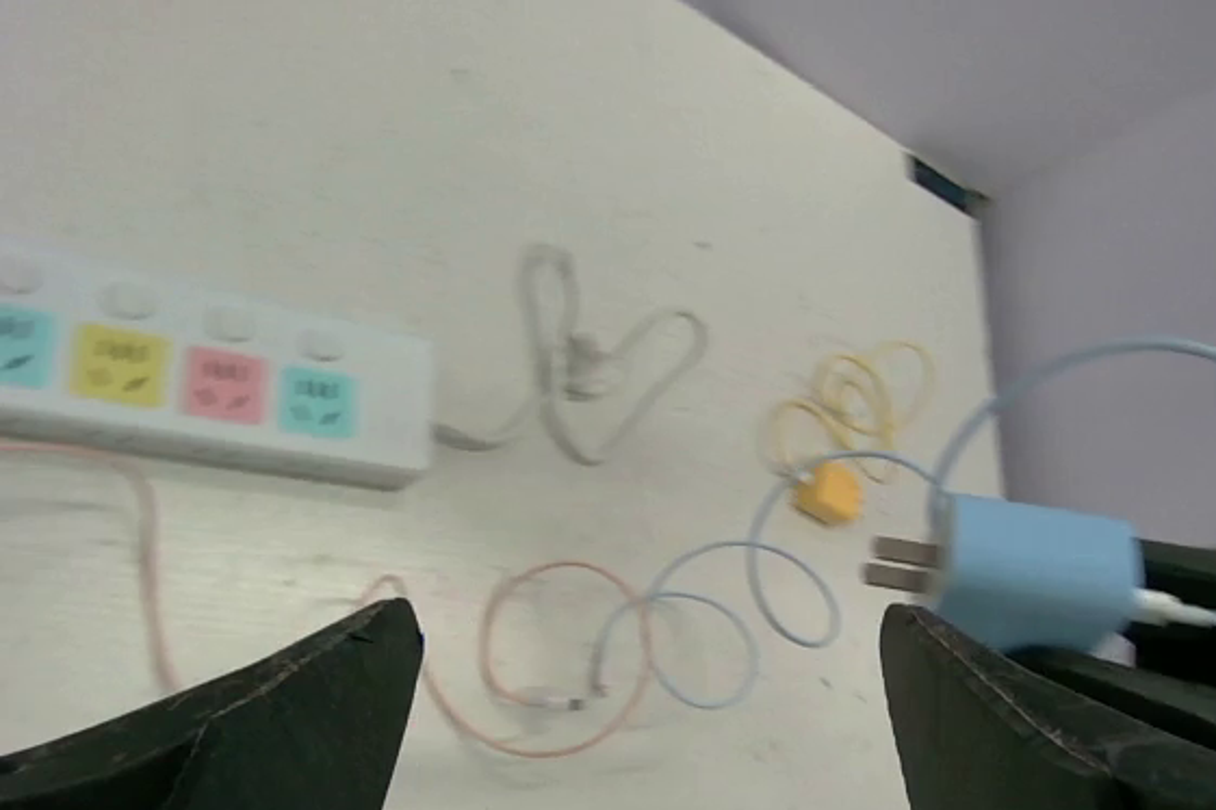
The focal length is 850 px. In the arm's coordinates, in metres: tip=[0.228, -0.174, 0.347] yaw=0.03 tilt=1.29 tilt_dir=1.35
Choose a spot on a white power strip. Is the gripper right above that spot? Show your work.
White power strip: at (118, 358)
Going straight down, the gripper lands at: (200, 726)
Error right in the picture ≈ -0.065 m
Error up in the picture ≈ 0.153 m
Picture right, in the arm's axes = (cos(yaw), sin(yaw)) = (cos(0.03), sin(0.03)) = (1.000, 0.030)
Picture up, in the arm's axes = (-sin(yaw), cos(yaw)) = (-0.030, 1.000)
Move = error right · picture right + error up · picture up = -0.065 · (1.000, 0.030) + 0.153 · (-0.030, 1.000) = (-0.070, 0.151) m
Target = tip + move = (0.228, -0.174) + (-0.070, 0.151) = (0.158, -0.023) m
Length of the move = √((-0.070)² + 0.151²) = 0.166 m
Lined up (within 0.02 m)? 0.166 ≥ 0.02, so no
